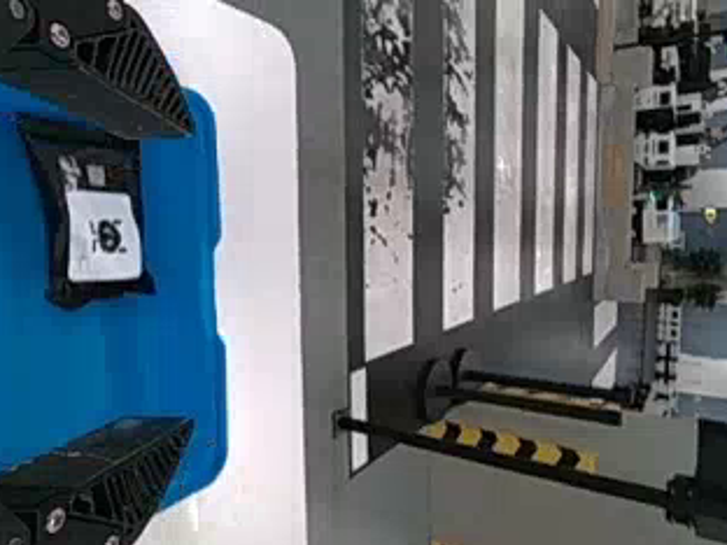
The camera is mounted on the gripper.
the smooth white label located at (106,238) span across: 4.8 cm
